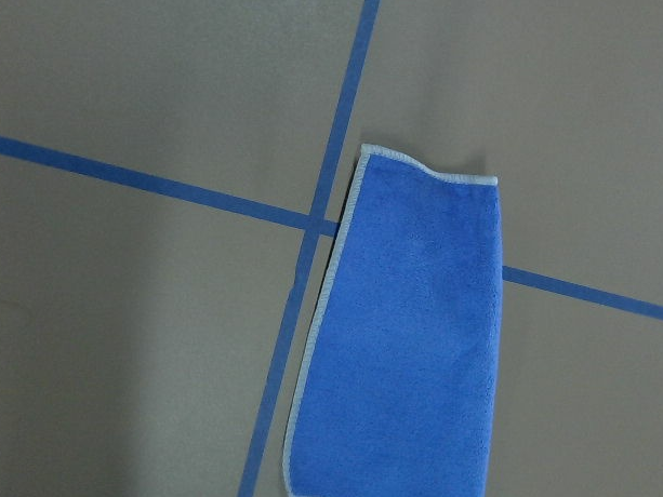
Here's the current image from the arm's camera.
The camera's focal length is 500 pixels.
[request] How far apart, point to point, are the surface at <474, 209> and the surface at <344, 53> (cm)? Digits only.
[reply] 13.5
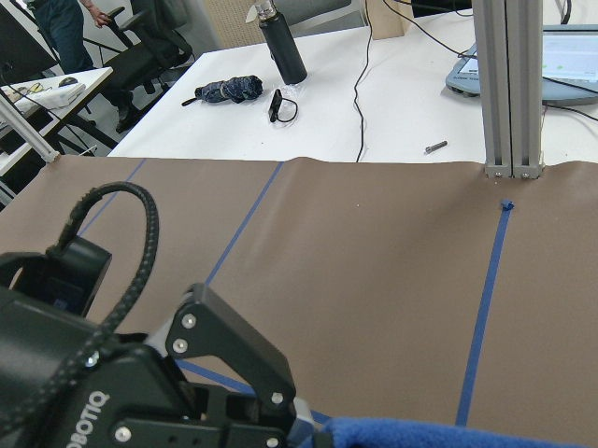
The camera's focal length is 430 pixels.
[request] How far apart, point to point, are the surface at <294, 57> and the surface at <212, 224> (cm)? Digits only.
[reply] 61.0
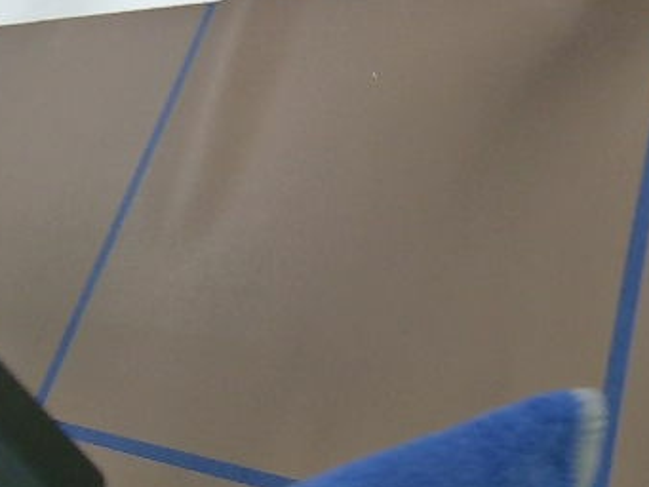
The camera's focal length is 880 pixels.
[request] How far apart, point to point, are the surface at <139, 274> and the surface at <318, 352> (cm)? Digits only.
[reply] 17.9
